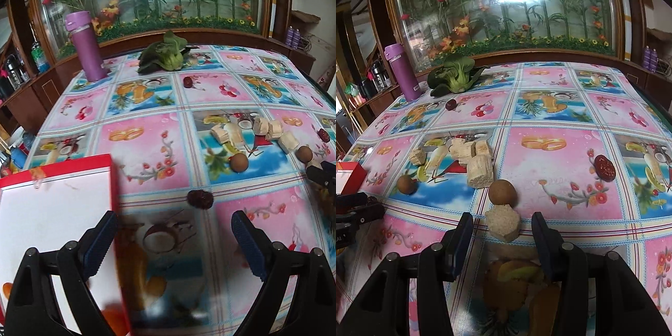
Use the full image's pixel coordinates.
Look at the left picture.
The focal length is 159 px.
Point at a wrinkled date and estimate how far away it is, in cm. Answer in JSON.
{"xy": [199, 199], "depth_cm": 14.9}
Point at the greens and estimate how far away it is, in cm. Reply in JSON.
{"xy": [164, 56], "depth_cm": 28.4}
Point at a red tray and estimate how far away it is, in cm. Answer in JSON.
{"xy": [51, 168], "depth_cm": 16.1}
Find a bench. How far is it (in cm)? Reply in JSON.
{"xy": [150, 144], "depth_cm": 20.5}
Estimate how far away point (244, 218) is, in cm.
9.5
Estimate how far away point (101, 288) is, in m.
0.111
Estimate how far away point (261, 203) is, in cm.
15.3
